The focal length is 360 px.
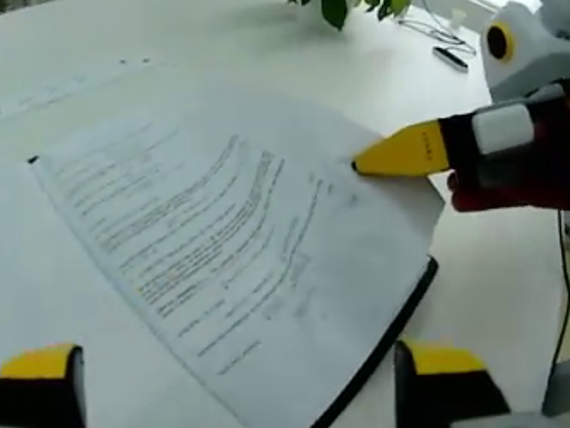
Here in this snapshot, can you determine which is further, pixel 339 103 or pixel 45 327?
pixel 339 103

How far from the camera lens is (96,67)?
1.392 ft

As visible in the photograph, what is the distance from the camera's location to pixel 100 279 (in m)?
0.20

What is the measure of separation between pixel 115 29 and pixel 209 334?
23.75 inches

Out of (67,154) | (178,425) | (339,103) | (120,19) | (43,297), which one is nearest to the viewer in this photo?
(178,425)

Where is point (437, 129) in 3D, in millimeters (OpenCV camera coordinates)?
(79, -41, 170)

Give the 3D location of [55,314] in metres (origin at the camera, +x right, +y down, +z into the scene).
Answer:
(-0.134, 0.064, 0.179)

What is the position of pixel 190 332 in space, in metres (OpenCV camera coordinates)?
(-0.052, 0.069, 0.193)

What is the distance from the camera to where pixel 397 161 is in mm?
181

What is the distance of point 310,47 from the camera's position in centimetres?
62.2

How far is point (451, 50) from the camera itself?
0.92 metres

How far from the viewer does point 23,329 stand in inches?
6.49

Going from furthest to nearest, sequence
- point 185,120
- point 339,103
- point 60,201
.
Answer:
point 339,103 > point 185,120 > point 60,201

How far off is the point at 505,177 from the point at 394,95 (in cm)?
38.4

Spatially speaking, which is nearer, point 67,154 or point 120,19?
point 67,154

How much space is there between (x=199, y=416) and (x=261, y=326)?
0.07 m

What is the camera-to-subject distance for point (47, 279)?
0.19 meters

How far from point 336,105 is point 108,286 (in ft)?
1.18

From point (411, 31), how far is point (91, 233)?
1.08 m

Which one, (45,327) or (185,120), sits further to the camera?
(185,120)

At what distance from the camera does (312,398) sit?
179 mm

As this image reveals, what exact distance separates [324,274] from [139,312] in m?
0.12

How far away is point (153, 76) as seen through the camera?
16.85 inches
